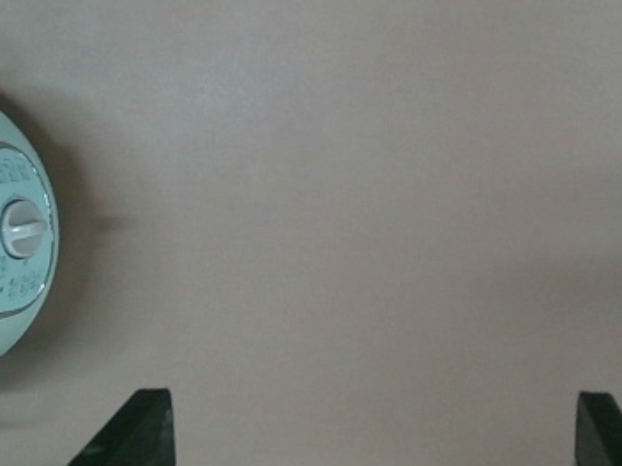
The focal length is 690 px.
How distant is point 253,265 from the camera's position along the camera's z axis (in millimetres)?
571

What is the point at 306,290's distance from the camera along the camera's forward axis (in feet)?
1.86

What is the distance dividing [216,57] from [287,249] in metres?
0.16

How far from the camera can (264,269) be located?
570 millimetres

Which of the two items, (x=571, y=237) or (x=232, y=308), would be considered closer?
(x=571, y=237)

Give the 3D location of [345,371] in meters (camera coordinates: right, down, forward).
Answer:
(0.030, 0.112, 0.572)

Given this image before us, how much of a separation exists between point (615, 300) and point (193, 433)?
362 millimetres

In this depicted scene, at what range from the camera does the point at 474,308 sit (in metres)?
0.55

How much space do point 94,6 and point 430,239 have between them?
1.065 feet

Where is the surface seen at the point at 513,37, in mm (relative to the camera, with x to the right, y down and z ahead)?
(157, -152, 508)

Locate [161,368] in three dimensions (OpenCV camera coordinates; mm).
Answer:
(-119, 109, 597)

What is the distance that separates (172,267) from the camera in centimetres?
58.2

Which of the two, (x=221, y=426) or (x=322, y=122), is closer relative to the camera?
(x=322, y=122)

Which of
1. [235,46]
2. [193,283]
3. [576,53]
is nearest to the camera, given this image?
[576,53]

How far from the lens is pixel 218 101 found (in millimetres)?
555

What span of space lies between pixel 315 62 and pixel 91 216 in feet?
0.72

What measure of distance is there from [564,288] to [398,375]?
152mm

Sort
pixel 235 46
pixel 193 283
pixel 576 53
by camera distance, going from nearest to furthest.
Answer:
1. pixel 576 53
2. pixel 235 46
3. pixel 193 283

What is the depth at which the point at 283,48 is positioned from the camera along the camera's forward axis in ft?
1.77

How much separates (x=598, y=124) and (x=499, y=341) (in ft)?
0.63

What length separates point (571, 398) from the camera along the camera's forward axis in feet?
1.79

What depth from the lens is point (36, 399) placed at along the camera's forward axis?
619mm
